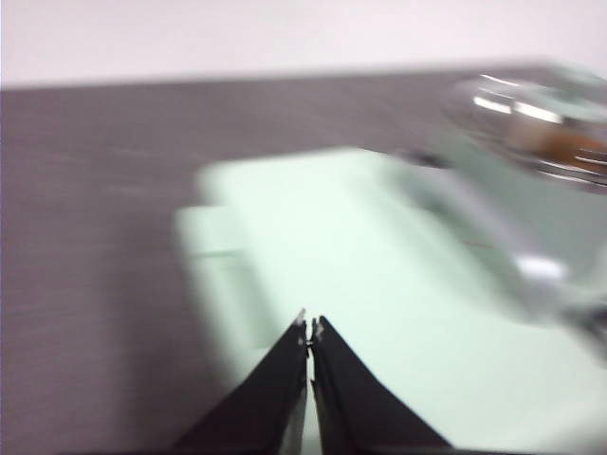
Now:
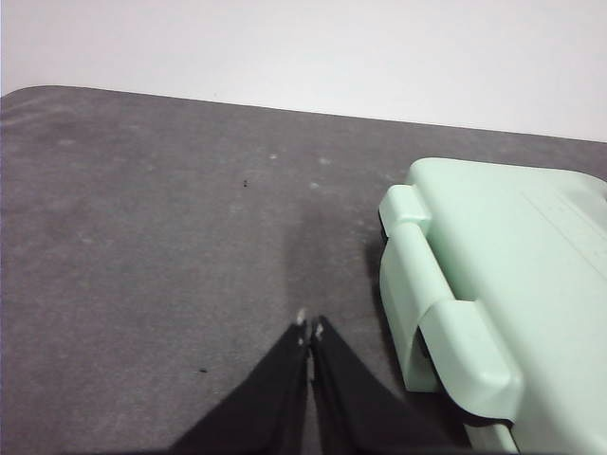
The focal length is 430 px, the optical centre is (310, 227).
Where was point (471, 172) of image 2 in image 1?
[263, 179]
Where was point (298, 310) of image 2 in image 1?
[113, 363]
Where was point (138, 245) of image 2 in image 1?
out of view
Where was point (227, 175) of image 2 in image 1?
[11, 202]
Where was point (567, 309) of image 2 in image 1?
hidden
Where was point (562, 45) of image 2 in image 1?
out of view
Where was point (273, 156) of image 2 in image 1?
[68, 161]
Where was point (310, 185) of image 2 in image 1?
[117, 192]
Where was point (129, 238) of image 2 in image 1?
out of view
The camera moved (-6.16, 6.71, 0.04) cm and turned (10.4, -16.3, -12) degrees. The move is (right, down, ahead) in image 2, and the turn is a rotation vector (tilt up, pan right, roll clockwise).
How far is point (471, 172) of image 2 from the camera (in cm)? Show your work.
Match in image 1: (263, 179)
Lens distortion: small
Corrected for the turn = (263, 179) rotated by (-10.4, 16.3, 12) degrees = (389, 261)
Disparity in y = 261 - 172 = 89 px
Pixels from centre = 261 - 227 = 34 px
Depth = (focal length * move down - pixels from centre * move ahead) / disparity = (430 * 6.71 - 34 * 0.04) / 89 = (2885.3 - 1.36) / 89 = 2883.94 / 89 = 32.4 cm
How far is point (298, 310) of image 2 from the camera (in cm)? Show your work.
Match in image 1: (113, 363)
Lens distortion: small
Corrected for the turn = (113, 363) rotated by (-10.4, 16.3, 12) degrees = (208, 405)
Disparity in y = 405 - 310 = 95 px
Pixels from centre = 405 - 227 = 178 px
Depth = (focal length * move down - pixels from centre * move ahead) / disparity = (430 * 6.71 - 178 * 0.04) / 95 = (2885.3 - 7.12) / 95 = 2878.18 / 95 = 30.3 cm
